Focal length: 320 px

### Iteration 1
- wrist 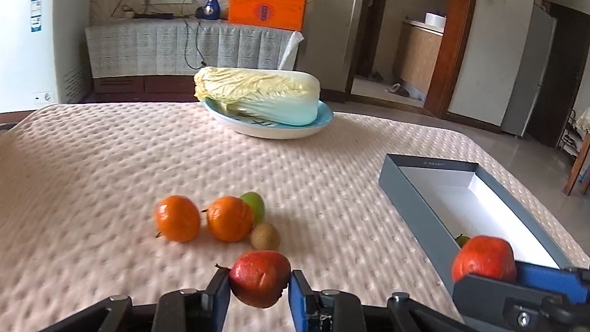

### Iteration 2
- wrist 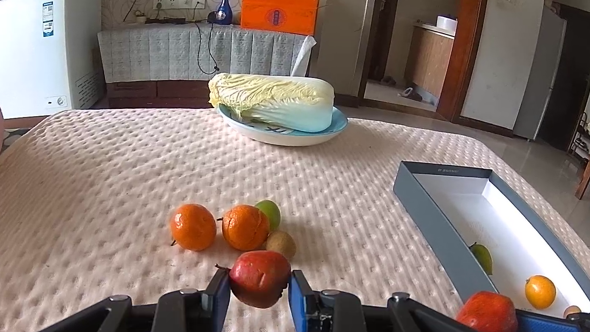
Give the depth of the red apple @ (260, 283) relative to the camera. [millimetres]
about 139 mm

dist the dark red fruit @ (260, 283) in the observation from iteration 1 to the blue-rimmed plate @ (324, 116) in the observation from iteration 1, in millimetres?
about 394 mm

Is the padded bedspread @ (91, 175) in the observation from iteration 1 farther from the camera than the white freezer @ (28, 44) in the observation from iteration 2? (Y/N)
N

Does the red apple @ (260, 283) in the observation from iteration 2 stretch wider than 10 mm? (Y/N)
Y

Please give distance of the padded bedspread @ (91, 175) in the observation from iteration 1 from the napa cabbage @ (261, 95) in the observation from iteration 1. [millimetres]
about 259 mm

